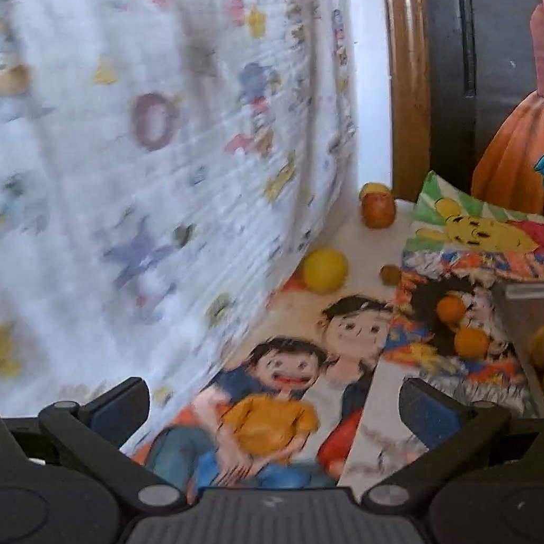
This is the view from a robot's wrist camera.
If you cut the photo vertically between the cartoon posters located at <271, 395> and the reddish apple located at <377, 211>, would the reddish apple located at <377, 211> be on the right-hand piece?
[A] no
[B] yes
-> B
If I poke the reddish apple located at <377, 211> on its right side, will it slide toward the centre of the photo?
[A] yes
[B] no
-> A
